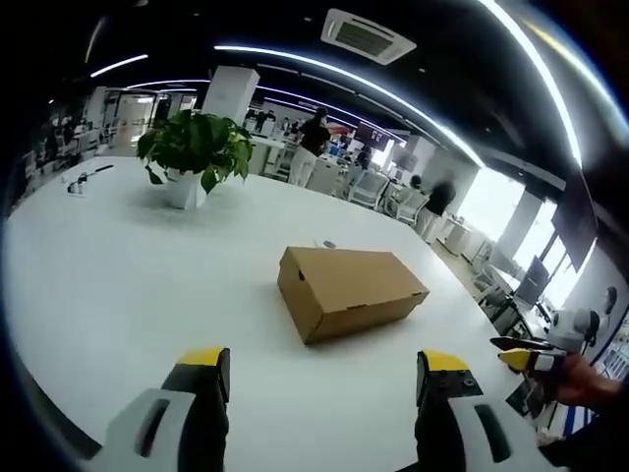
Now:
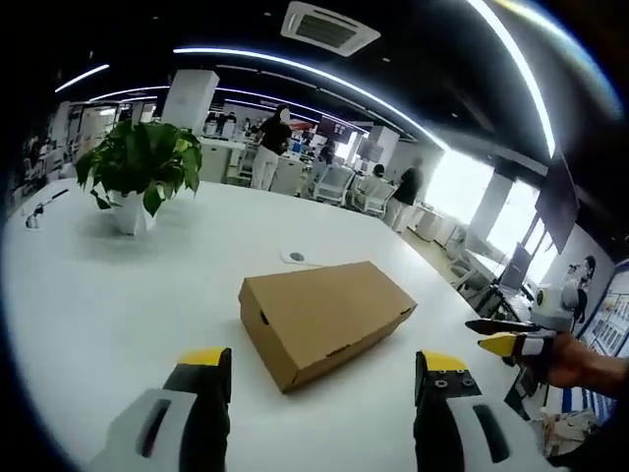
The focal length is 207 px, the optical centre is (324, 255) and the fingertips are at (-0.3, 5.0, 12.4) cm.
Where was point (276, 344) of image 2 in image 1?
[308, 297]
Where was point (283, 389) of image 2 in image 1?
[306, 341]
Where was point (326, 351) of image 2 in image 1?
[348, 305]
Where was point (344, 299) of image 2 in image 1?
[366, 274]
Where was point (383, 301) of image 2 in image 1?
[398, 282]
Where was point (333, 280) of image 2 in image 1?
[359, 261]
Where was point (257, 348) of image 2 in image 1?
[289, 306]
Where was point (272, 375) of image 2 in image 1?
[298, 329]
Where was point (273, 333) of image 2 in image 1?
[307, 287]
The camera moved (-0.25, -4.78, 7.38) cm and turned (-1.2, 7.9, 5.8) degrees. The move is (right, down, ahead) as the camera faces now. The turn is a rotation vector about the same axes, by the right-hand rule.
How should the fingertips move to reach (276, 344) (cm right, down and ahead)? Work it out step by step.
Match in image 1: (308, 297)
Lens distortion: too large to triangulate
Depth by eye ≈ 22.6 cm
Right of the camera ≈ -5.6 cm
Down from the camera ≈ 10.6 cm
Offset = (right, down, depth) - fingertips = (-5.6, 10.6, 22.6) - (-0.3, 5.0, 12.4) = (-5.3, 5.6, 10.2) cm
Between the fingers? no
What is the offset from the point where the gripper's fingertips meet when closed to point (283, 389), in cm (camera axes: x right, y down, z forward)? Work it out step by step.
Match in image 1: (306, 341)
Lens distortion: too large to triangulate
Depth by eye ≈ 23.5 cm
Right of the camera ≈ -5.5 cm
Down from the camera ≈ 18.2 cm
Offset = (right, down, depth) - fingertips = (-5.5, 18.2, 23.5) - (-0.3, 5.0, 12.4) = (-5.2, 13.2, 11.1) cm
Between the fingers? no
